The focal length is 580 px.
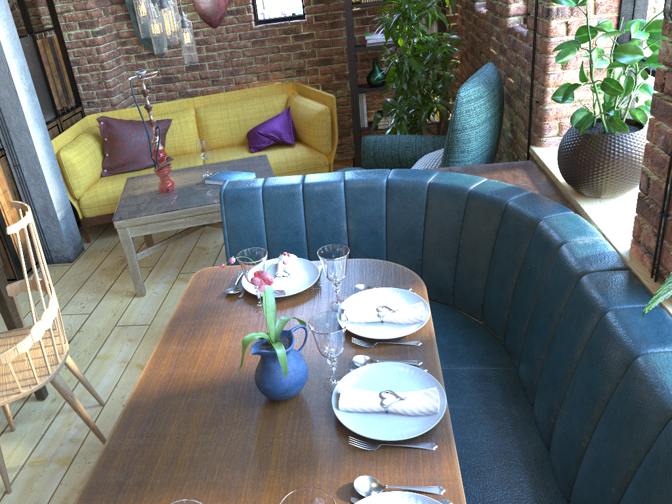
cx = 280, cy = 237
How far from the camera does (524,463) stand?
1547mm

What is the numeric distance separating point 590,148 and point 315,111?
98.2 inches

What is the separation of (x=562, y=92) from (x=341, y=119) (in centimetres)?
300

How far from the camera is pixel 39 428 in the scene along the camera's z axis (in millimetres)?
2468

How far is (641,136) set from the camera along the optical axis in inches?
69.9

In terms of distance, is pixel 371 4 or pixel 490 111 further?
pixel 371 4

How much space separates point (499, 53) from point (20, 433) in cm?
294

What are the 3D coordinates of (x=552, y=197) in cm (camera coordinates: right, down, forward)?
(95, -14, 202)

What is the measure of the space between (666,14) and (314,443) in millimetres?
1185

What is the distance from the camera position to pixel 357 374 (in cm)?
148

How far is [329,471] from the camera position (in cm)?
124

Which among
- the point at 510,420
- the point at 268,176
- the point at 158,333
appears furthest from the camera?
the point at 268,176

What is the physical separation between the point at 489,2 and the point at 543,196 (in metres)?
1.72

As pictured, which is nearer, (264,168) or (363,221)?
(363,221)

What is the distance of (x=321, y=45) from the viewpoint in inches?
179

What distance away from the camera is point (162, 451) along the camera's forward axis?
53.4 inches

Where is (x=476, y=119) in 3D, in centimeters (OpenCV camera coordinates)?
(81, -49, 242)

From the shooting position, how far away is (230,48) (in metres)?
4.65

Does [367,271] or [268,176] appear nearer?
[367,271]

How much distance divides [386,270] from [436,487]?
2.96ft

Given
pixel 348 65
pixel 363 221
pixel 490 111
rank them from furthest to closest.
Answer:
pixel 348 65 → pixel 490 111 → pixel 363 221

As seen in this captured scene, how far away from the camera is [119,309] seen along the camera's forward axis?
329 centimetres

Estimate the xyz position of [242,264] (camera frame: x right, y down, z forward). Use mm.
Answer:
(-117, 82, 1757)
